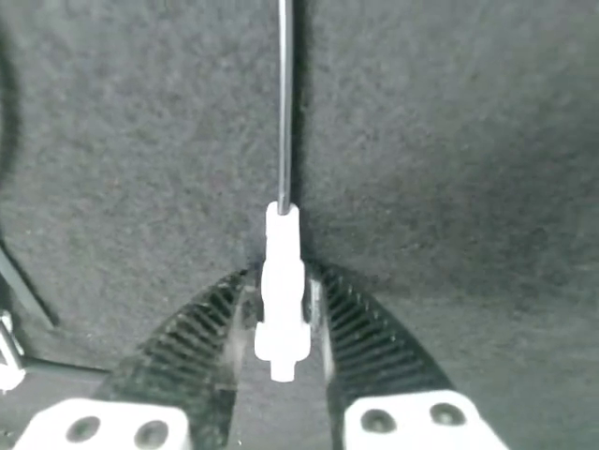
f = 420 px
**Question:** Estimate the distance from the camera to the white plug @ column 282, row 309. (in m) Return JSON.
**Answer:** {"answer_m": 0.113}

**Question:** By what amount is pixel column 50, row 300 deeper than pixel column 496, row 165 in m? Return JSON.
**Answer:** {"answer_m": 0.056}

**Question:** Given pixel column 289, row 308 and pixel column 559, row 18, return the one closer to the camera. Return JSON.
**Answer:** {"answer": "pixel column 559, row 18"}

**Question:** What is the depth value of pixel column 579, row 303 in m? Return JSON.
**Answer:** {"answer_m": 0.110}

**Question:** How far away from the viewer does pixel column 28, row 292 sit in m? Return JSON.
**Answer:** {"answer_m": 0.144}

